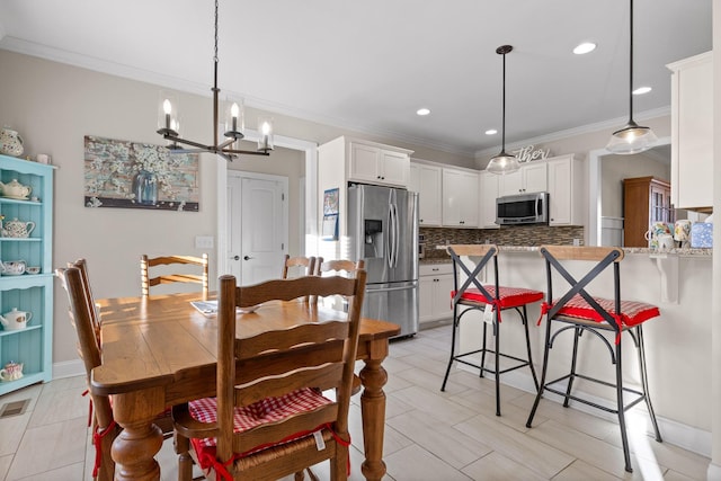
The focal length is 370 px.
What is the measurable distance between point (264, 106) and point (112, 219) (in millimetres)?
1846

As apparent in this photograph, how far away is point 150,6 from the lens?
233 cm

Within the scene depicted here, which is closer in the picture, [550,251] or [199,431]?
[199,431]

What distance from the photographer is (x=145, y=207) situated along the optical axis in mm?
3277

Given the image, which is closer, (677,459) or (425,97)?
(677,459)

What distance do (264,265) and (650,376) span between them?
182 inches

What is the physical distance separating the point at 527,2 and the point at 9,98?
12.4 feet

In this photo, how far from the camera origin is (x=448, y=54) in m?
2.98

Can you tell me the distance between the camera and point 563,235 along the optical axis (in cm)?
496

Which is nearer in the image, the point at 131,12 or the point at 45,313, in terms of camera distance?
the point at 131,12

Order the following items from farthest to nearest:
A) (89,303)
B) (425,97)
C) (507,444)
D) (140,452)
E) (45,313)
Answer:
(425,97), (45,313), (507,444), (89,303), (140,452)

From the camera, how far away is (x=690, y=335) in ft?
6.59

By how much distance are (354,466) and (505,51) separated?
3074 millimetres

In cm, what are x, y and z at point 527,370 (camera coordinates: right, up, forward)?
(125, -97, 273)

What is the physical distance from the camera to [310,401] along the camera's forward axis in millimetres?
1325

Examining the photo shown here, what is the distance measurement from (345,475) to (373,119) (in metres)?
4.03

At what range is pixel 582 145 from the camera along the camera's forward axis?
4.77 meters

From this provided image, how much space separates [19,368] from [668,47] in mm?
5439

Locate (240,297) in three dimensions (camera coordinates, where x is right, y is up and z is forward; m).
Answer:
(-0.31, -0.15, 0.95)

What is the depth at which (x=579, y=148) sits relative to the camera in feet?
15.8

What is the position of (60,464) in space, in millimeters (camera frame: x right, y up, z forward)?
(-1479, -1105, 1801)

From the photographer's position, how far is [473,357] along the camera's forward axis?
311 cm

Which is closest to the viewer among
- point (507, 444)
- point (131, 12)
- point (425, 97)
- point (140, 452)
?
point (140, 452)
